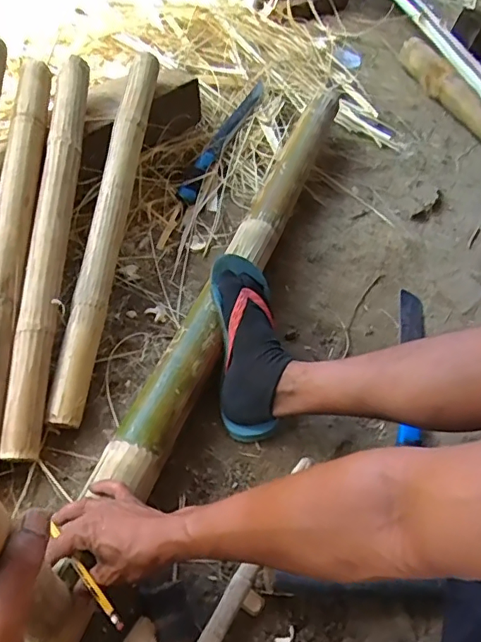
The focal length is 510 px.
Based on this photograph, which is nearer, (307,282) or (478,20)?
(307,282)

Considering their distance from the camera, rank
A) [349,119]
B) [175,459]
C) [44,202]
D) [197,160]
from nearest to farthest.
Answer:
1. [175,459]
2. [44,202]
3. [197,160]
4. [349,119]

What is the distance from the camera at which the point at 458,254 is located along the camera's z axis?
1.066 m

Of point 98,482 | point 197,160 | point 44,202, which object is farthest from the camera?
point 197,160

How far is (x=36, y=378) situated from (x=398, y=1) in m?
1.702

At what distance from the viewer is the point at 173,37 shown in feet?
3.777

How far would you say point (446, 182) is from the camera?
1.201 metres

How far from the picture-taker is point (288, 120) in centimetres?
117.6

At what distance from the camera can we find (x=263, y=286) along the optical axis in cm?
77.8

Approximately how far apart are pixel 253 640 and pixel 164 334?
43.8 centimetres

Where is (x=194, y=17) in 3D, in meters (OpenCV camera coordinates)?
(-0.110, -0.724, 1.217)

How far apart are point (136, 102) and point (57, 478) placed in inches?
24.05

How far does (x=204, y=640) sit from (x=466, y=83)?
1.442 metres

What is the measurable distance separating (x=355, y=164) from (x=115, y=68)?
1.852 feet

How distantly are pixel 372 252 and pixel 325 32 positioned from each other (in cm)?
86.7

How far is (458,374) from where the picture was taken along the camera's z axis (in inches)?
20.57

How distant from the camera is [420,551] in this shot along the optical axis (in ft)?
1.014

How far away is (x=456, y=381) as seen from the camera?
523 mm

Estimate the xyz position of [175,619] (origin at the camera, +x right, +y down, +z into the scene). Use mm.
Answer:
(-71, 324, 554)

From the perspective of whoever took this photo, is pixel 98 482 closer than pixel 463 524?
No

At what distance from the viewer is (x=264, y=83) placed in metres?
1.219

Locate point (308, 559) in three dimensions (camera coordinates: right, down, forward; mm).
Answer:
(50, 174, 372)

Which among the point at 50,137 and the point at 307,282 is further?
the point at 307,282
